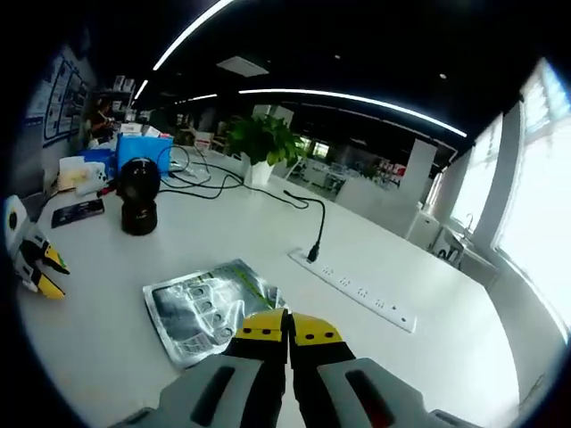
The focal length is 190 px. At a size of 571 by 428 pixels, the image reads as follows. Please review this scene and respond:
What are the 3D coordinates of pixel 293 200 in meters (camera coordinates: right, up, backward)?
(-0.011, 0.080, -0.768)

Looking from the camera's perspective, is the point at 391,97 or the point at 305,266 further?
the point at 391,97

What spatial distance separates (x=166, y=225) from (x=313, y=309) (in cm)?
33.2

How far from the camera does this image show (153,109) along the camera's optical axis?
154.98 inches

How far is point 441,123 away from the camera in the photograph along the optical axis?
2463 millimetres

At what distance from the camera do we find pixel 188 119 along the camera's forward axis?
4.71 m

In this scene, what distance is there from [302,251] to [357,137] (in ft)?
17.63

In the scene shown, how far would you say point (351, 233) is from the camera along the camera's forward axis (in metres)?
0.62

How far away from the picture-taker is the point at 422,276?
0.47m

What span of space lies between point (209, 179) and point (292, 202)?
35.1 centimetres

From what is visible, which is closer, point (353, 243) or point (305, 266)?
point (305, 266)

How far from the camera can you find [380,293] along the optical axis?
34.4cm

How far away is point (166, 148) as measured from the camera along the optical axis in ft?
1.76

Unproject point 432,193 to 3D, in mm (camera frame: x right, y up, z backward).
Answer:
(3872, 737, -4328)

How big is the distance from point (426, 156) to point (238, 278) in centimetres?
556.0

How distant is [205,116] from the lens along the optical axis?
4815mm

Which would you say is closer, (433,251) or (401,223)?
(401,223)

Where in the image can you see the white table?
(428,374)
